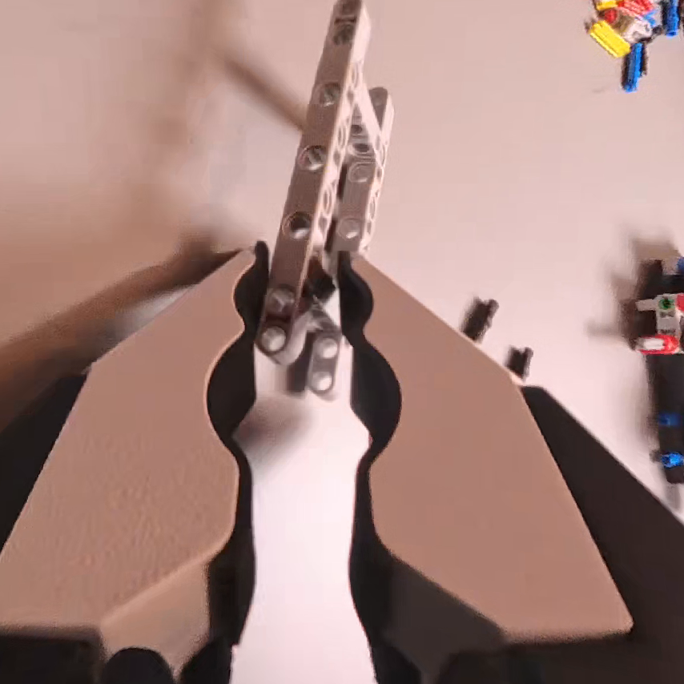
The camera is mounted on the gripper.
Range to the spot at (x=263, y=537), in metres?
0.15 metres
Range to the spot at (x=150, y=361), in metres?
0.10 metres
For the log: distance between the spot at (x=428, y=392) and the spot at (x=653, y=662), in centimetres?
4 centimetres
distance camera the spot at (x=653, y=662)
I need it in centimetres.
6 centimetres
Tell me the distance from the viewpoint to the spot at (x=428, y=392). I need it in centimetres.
9 centimetres
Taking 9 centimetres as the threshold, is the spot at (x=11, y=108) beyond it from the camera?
Yes
